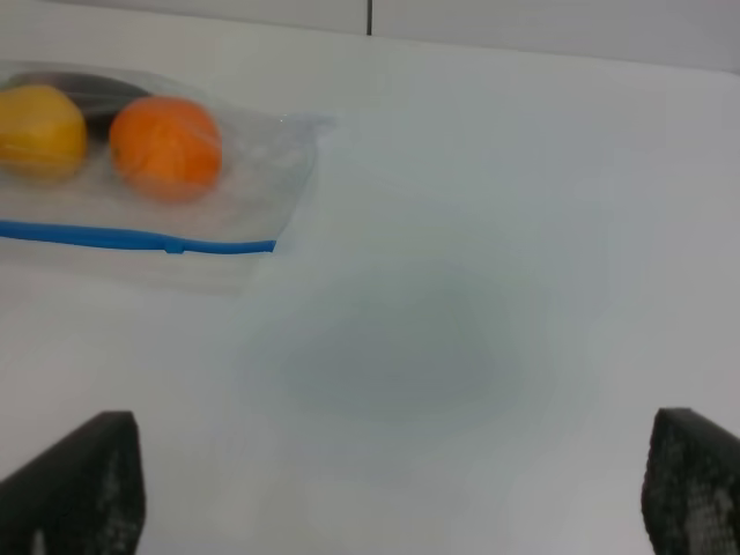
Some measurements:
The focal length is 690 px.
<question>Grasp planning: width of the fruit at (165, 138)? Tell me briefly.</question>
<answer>7.5 cm, roughly.</answer>
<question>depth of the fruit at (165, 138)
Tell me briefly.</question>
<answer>About 48.1 cm.</answer>
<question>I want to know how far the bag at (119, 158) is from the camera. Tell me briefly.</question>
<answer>Looks like 49.3 cm.</answer>
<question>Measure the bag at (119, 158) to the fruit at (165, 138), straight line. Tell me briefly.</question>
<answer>approx 3.9 cm</answer>
